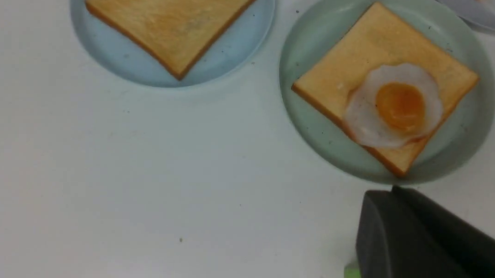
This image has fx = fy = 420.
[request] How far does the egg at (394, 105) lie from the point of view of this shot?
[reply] Approximately 33.4 centimeters.
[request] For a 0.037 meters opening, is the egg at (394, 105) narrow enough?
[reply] no
